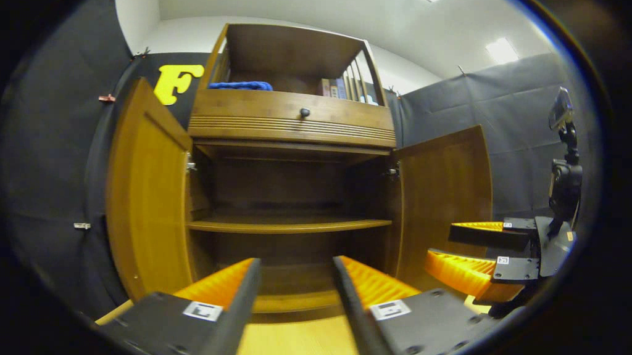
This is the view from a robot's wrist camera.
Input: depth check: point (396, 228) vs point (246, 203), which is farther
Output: Point (246, 203).
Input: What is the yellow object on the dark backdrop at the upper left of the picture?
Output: It is a large yellow letter F.
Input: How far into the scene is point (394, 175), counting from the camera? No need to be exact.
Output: Approx. 0.54 metres.
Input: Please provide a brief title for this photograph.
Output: Open Wooden Cabinet Before Robotic Grippers
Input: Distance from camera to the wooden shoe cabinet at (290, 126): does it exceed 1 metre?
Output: No.
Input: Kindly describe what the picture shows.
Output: A wide-angle view shows a brown wooden cabinet with both doors open and empty lower shelves, with books and a blue item in its upper compartment, dark fabric around it, and gripper fingers with orange pads in the foreground.
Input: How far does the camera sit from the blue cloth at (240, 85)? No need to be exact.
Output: Approx. 0.48 metres.
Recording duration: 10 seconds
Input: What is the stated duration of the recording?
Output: The stated duration of the recording is 10 seconds.
